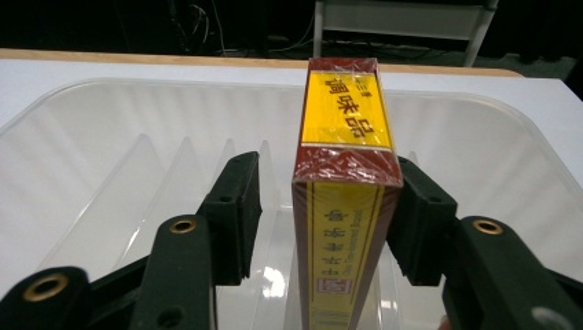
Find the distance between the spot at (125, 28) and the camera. 127.0 centimetres
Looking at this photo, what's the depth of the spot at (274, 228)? 19.7 centimetres
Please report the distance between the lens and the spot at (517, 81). 32.9 centimetres
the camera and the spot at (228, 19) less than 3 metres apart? yes
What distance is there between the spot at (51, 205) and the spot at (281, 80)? 24.7 centimetres
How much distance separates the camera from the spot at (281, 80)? 34.0 centimetres
